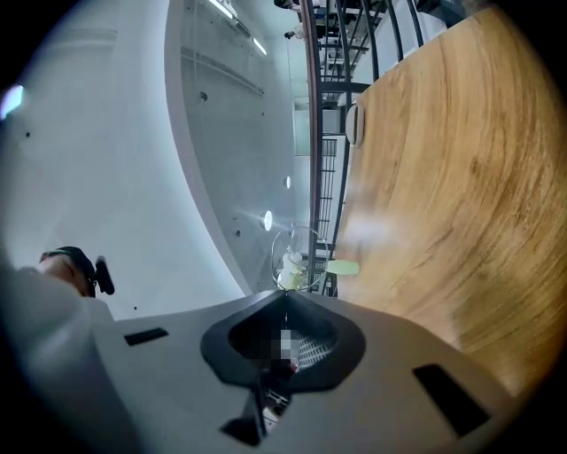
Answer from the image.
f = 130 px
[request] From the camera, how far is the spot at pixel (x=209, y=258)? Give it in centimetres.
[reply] 185.2 cm
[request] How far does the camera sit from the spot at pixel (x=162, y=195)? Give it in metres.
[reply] 1.298 m
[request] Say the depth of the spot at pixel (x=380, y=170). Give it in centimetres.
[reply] 32.1 cm
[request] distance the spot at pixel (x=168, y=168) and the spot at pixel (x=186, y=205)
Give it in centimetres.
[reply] 43.9 cm
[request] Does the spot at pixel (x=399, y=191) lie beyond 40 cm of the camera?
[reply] no
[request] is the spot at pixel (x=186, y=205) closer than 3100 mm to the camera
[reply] yes
